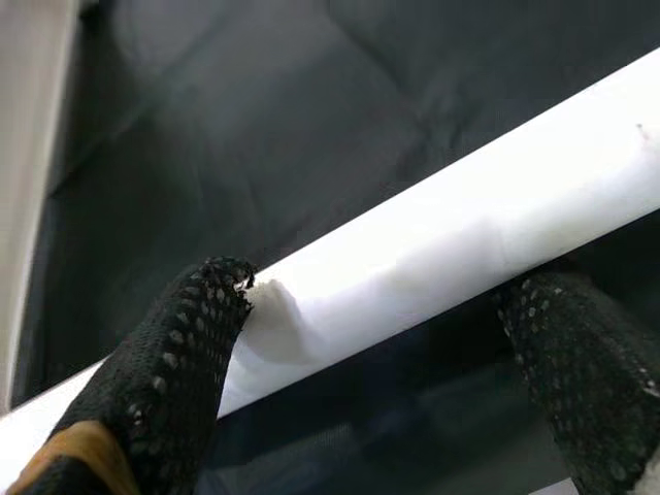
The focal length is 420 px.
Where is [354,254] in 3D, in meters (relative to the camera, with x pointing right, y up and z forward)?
(0.005, -0.002, 0.089)

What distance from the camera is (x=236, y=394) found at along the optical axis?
0.346 feet

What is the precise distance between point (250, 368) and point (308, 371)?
0.01 metres

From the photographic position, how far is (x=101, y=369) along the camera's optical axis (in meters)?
0.06

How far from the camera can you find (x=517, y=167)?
79 mm

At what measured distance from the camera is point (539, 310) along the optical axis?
0.251 feet

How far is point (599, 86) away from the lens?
0.08m

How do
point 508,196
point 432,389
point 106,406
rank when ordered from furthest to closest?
point 432,389 > point 508,196 > point 106,406

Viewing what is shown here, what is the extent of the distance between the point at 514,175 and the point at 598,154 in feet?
0.05

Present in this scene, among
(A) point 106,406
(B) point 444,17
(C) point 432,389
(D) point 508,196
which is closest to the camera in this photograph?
(A) point 106,406

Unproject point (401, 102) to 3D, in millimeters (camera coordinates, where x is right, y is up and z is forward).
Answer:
(30, 59, 174)

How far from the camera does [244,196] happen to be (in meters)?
0.21

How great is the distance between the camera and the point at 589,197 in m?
0.08

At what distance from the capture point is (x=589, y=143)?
0.07 metres

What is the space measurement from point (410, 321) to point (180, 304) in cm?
4.8

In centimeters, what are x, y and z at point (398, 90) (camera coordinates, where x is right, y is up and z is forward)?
(2.9, 6.5, 17.9)

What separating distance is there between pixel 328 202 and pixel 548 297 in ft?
0.36

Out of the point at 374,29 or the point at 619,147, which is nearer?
the point at 619,147

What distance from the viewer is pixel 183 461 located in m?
0.06

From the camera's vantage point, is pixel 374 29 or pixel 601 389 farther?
pixel 374 29

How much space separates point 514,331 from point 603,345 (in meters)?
0.02

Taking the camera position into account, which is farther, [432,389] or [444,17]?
[444,17]

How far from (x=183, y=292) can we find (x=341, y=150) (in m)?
0.12
